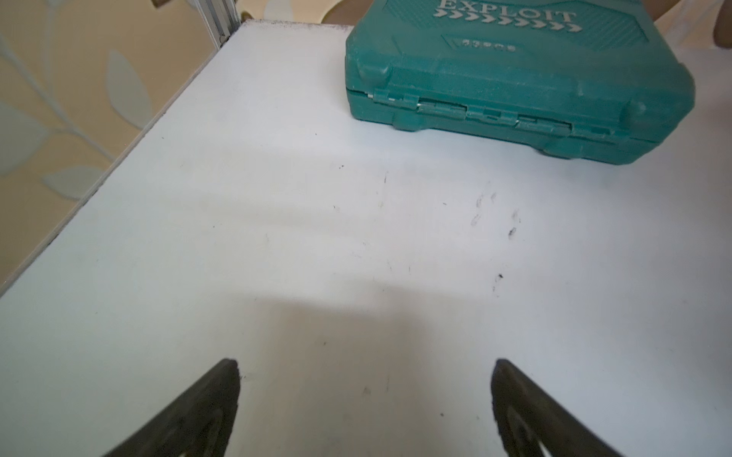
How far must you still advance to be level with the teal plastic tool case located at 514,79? 136 mm.
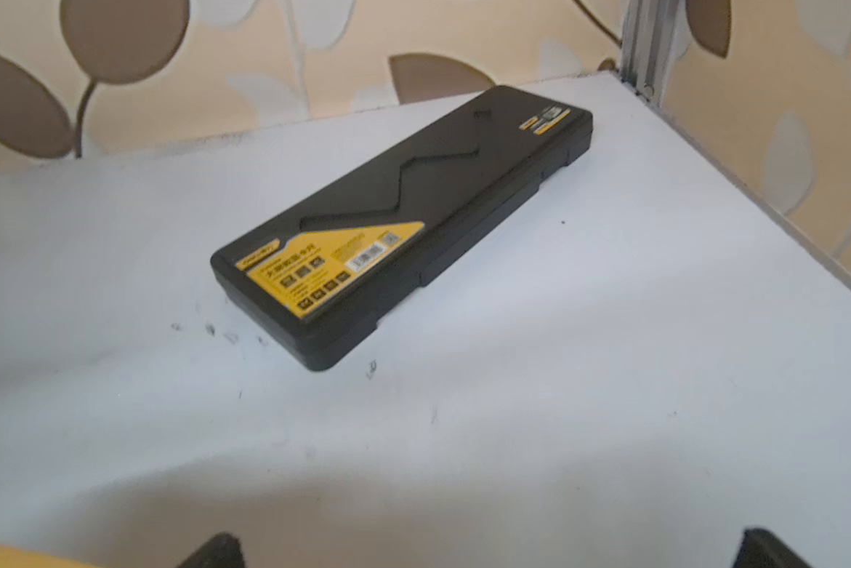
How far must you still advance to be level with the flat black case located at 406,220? 185 mm.
